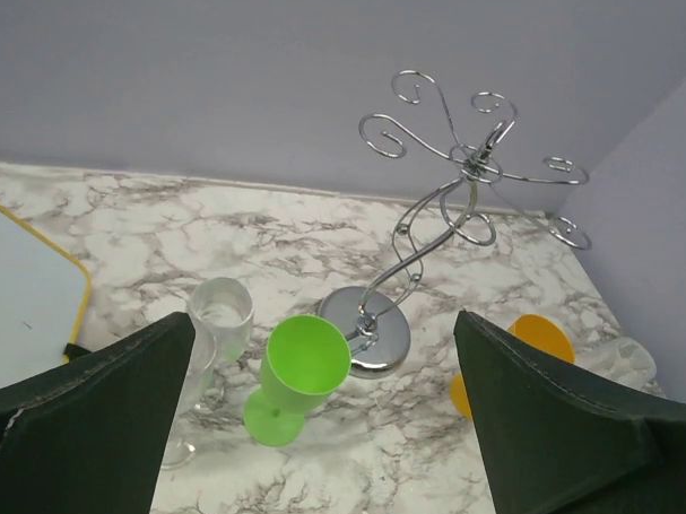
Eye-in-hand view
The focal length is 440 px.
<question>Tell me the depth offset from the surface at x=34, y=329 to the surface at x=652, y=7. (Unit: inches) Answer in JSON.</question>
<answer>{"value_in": 9.4}</answer>
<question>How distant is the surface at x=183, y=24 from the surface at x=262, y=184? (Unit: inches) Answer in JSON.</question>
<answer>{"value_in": 11.5}</answer>
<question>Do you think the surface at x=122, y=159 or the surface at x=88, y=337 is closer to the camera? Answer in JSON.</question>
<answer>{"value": "surface at x=88, y=337"}</answer>
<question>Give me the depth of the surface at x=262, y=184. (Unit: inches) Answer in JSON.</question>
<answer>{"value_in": 31.3}</answer>
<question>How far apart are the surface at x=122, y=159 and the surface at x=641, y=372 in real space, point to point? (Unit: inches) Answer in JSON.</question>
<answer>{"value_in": 31.5}</answer>
